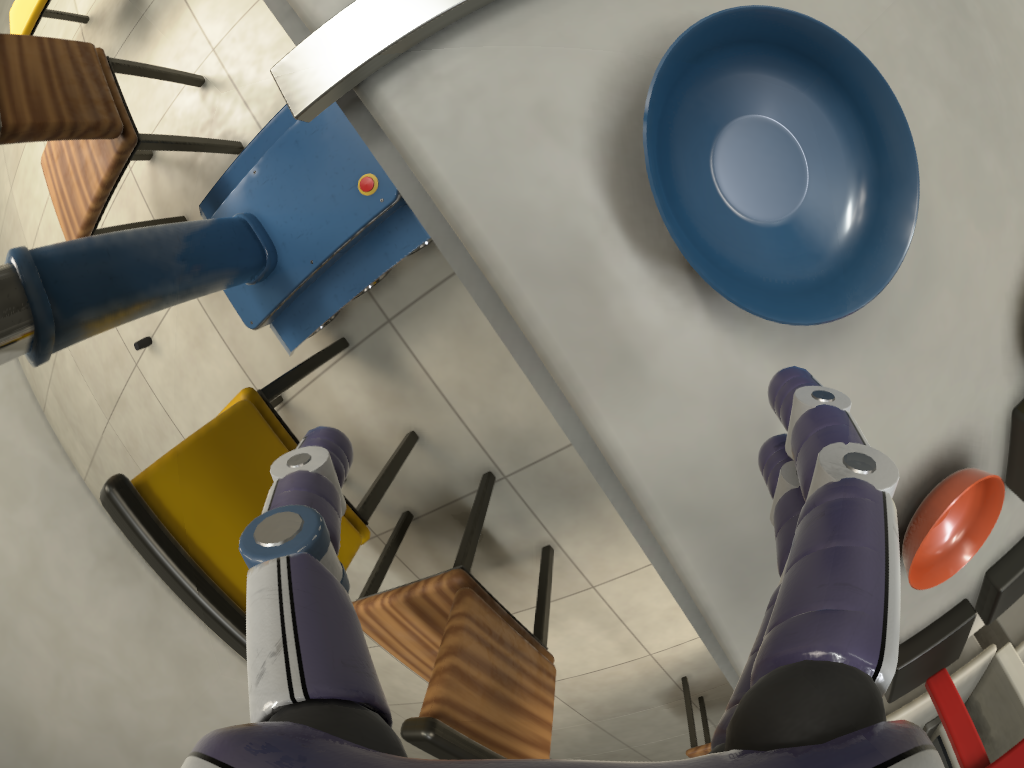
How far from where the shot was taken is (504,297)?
26.9cm

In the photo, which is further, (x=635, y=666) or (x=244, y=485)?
(x=635, y=666)

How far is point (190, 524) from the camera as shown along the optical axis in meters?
0.516

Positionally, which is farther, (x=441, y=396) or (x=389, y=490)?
(x=389, y=490)

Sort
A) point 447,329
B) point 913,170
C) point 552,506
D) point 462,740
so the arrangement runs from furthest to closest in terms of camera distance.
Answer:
point 552,506, point 447,329, point 462,740, point 913,170

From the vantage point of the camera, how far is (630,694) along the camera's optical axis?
1806 millimetres

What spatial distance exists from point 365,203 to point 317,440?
0.837 m

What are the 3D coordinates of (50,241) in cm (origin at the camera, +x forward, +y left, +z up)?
(123.2, 244.6, 75.5)

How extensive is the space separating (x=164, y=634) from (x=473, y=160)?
3438 mm

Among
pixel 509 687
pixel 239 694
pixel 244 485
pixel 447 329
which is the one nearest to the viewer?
pixel 244 485

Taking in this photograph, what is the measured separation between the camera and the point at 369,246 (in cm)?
91.6

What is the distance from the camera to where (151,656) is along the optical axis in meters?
1.724

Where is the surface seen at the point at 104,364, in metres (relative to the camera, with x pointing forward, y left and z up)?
(1.442, 2.006, 0.096)

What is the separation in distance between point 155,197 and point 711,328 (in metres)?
1.817

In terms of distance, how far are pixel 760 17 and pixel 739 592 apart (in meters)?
0.442

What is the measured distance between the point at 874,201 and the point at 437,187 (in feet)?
0.893

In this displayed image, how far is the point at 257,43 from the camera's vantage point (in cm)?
88.6

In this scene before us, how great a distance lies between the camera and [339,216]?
830 mm

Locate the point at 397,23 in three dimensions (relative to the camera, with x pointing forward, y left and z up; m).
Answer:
(0.186, 0.068, 0.214)

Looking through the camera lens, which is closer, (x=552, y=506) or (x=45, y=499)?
(x=552, y=506)

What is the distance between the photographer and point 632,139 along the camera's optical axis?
0.216m

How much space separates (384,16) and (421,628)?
1.174m

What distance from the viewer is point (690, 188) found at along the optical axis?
210 millimetres
